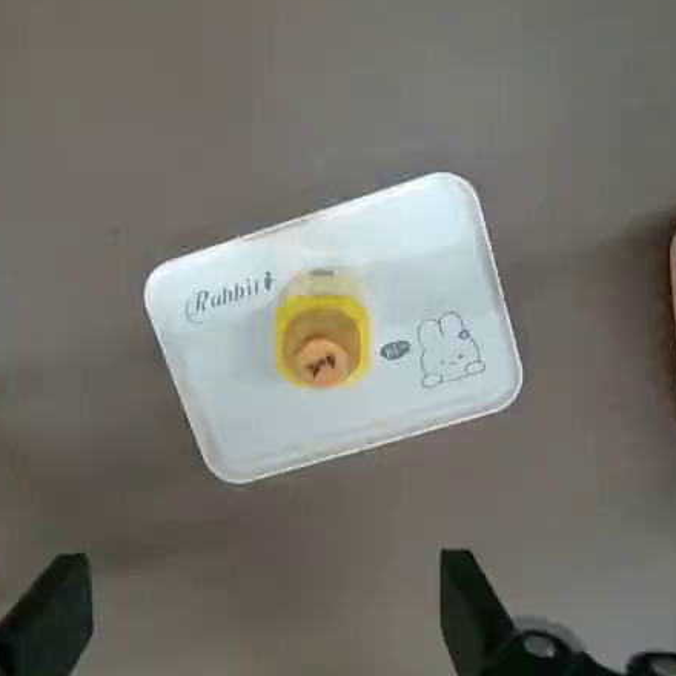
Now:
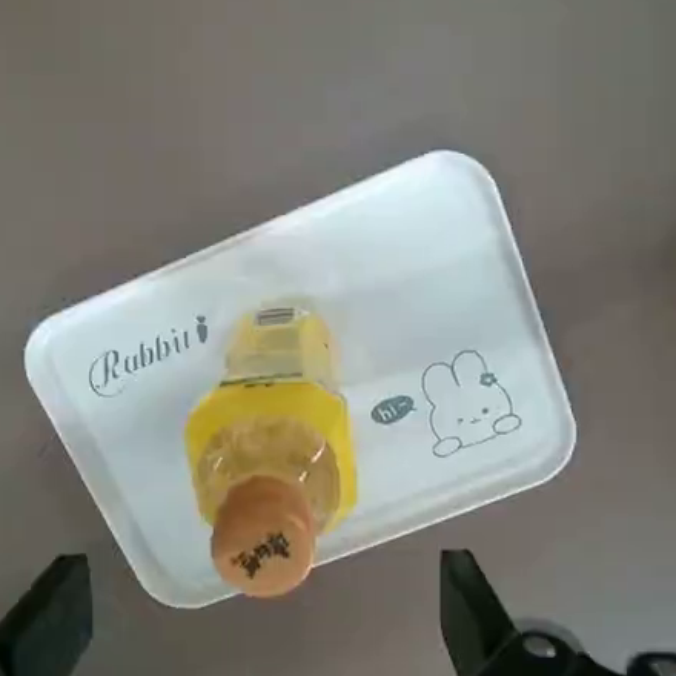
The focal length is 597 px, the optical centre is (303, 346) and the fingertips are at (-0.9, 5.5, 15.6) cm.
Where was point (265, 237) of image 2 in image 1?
[316, 221]
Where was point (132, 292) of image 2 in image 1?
[222, 250]
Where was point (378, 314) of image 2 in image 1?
[391, 281]
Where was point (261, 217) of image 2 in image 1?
[316, 207]
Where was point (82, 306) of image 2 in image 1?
[186, 257]
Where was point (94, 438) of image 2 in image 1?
[183, 350]
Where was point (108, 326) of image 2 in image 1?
[202, 273]
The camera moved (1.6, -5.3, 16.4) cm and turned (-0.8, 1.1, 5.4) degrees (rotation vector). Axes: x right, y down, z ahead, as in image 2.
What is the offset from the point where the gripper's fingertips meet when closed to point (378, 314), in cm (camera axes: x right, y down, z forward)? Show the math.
Match in image 1: (391, 281)
Lens distortion: small
Without the rotation = (391, 281) rotated by (0.8, -1.1, -5.4) degrees = (373, 265)
Parallax in y = 265 - 314 = -49 px
Pixels from centre = 265 - 346 = -81 px
Depth = (focal length × move down - pixels from centre × move ahead) / parallax = (597 × (-5.3) - (-81) × 16.4) / (-49) = (-3164.1 - (-1328.4)) / (-49) = -1835.7 / (-49) = 37.5 cm
Right of the camera = (x - centre x) × depth / focal length = (378 - 303) × 37.5 / 597 = 4.7 cm
Down from the camera = (y - centre y) × depth / focal length = (314 - 346) × 37.5 / 597 = -2.0 cm
Offset = (right, down, depth) - fingertips = (4.7, -2.0, 37.5) - (-0.9, 5.5, 15.6) = (5.6, -7.5, 21.9) cm
Would closing now pinch that exact spot? no
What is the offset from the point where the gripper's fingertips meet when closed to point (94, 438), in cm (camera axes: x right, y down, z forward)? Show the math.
Match in image 1: (183, 350)
Lens distortion: small
Without the rotation = (183, 350) rotated by (0.8, -1.1, -5.4) degrees = (172, 354)
Parallax in y = 354 - 438 = -84 px
Pixels from centre = 354 - 346 = 8 px
Depth = (focal length × move down - pixels from centre × move ahead) / parallax = (597 × (-5.3) - 8 × 16.4) / (-84) = (-3164.1 - 131.2) / (-84) = -3295.3 / (-84) = 39.2 cm
Right of the camera = (x - centre x) × depth / focal length = (94 - 303) × 39.2 / 597 = -13.7 cm
Down from the camera = (y - centre y) × depth / focal length = (438 - 346) × 39.2 / 597 = 6.0 cm
Offset = (right, down, depth) - fingertips = (-13.7, 6.0, 39.2) - (-0.9, 5.5, 15.6) = (-12.8, 0.5, 23.6) cm
Would closing now pinch that exact spot? no
